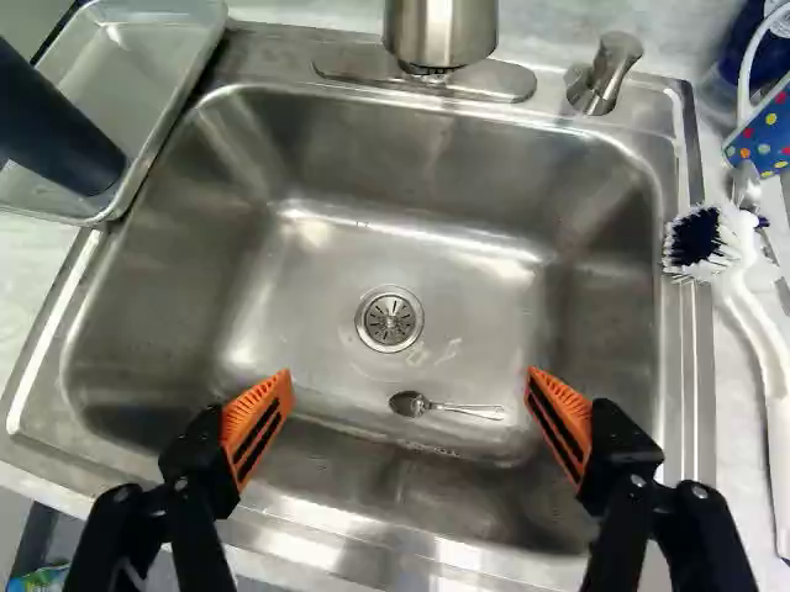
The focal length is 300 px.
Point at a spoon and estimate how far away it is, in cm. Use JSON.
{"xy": [461, 408], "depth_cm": 43.0}
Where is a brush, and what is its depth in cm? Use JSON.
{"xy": [700, 242], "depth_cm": 23.5}
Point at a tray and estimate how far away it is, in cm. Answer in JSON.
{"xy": [140, 56], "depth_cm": 36.8}
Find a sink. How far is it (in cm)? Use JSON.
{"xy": [296, 260], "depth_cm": 50.2}
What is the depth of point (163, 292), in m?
0.36
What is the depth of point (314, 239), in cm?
51.1
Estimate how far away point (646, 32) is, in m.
0.31
